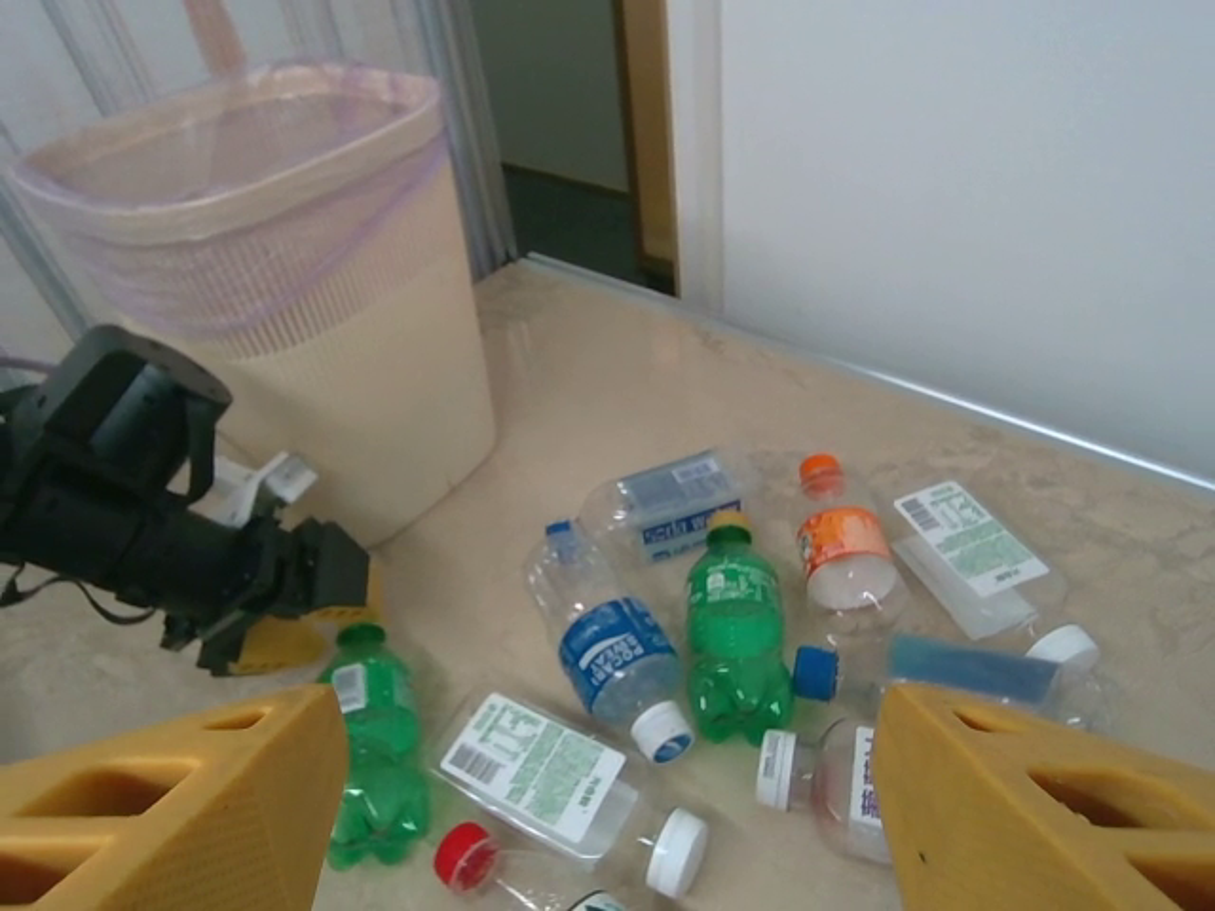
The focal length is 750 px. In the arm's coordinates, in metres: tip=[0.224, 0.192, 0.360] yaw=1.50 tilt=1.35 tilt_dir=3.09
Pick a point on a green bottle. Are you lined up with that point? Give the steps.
Green bottle: at (741, 687)
Going straight down, the gripper lands: below the picture
Offset right in the picture ≈ 0.045 m
Offset up in the picture ≈ 0.190 m
Picture right, in the arm's axes = (cos(yaw), sin(yaw)) = (cos(1.50), sin(1.50)) = (0.071, 0.997)
Picture up, in the arm's axes = (-sin(yaw), cos(yaw)) = (-0.997, 0.071)
Move = offset right · picture right + offset up · picture up = 0.045 · (0.071, 0.997) + 0.190 · (-0.997, 0.071) = (-0.186, 0.058) m
New position = tip + move = (0.224, 0.192) + (-0.186, 0.058) = (0.038, 0.250) m
Length of the move = √((-0.186)² + 0.058²) = 0.195 m
Lined up (within 0.02 m)? 0.195 ≥ 0.02, so no
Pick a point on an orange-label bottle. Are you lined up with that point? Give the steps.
Orange-label bottle: at (849, 530)
Going straight down, the gripper lands: below the picture
Offset right in the picture ≈ 0.128 m
Offset up in the picture ≈ 0.292 m
Picture right, in the arm's axes = (cos(yaw), sin(yaw)) = (cos(1.50), sin(1.50)) = (0.071, 0.997)
Picture up, in the arm's axes = (-sin(yaw), cos(yaw)) = (-0.997, 0.071)
Move = offset right · picture right + offset up · picture up = 0.128 · (0.071, 0.997) + 0.292 · (-0.997, 0.071) = (-0.282, 0.148) m
New position = tip + move = (0.224, 0.192) + (-0.282, 0.148) = (-0.058, 0.340) m
Length of the move = √((-0.282)² + 0.148²) = 0.318 m
Lined up (within 0.02 m)? 0.318 ≥ 0.02, so no
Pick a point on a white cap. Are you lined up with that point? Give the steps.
White cap: at (680, 843)
Going straight down, the gripper lands: below the picture
Offset right in the picture ≈ 0.004 m
Offset up in the picture ≈ 0.111 m
Picture right, in the arm's axes = (cos(yaw), sin(yaw)) = (cos(1.50), sin(1.50)) = (0.071, 0.997)
Picture up, in the arm's axes = (-sin(yaw), cos(yaw)) = (-0.997, 0.071)
Move = offset right · picture right + offset up · picture up = 0.004 · (0.071, 0.997) + 0.111 · (-0.997, 0.071) = (-0.110, 0.012) m
New position = tip + move = (0.224, 0.192) + (-0.110, 0.012) = (0.114, 0.204) m
Length of the move = √((-0.110)² + 0.012²) = 0.111 m
Lined up (within 0.02 m)? 0.111 ≥ 0.02, so no
